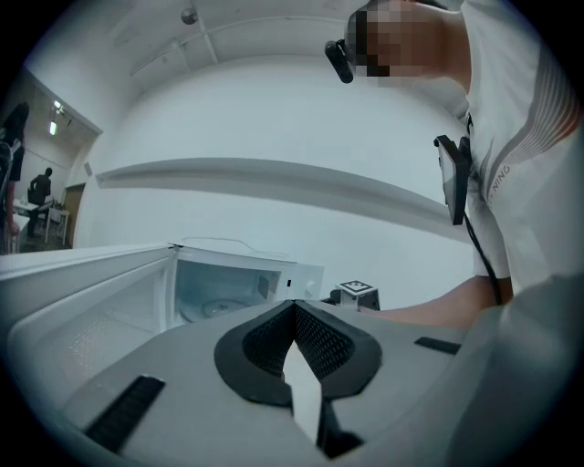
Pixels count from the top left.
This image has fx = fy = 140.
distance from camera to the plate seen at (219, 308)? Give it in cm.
41.9 centimeters.
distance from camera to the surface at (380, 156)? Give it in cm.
65.3 centimeters.
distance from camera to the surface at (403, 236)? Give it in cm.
75.1 centimeters.
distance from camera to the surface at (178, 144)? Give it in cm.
69.8 centimeters.
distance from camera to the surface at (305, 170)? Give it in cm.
69.8 centimeters.
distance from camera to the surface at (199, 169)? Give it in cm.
81.4 centimeters.
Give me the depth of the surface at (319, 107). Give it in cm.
70.7 centimeters.
